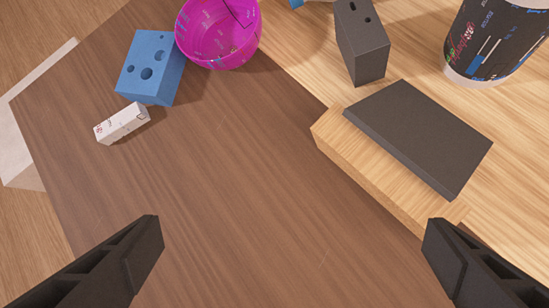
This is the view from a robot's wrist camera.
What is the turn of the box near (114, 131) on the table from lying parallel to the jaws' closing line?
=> approximately 29 deg
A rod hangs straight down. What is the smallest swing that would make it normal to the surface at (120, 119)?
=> approximately 0 deg
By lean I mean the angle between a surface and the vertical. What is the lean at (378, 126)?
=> approximately 51 deg
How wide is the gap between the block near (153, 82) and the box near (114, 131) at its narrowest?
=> approximately 0.4 centimeters
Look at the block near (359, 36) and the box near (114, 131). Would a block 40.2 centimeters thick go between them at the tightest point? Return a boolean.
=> false
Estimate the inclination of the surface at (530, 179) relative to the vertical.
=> approximately 90 deg
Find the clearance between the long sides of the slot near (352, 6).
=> approximately 0.5 centimeters
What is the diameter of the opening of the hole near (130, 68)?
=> approximately 1.0 centimeters
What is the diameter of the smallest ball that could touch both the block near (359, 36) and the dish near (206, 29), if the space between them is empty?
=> approximately 7.8 centimeters
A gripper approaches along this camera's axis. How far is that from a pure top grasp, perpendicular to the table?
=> approximately 22 deg
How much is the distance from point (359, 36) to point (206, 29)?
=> approximately 20.2 centimeters
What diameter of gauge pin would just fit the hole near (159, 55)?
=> approximately 1.5 centimeters
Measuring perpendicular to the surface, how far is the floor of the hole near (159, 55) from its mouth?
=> approximately 0.4 centimeters
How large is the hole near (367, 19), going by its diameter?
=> approximately 0.6 centimeters
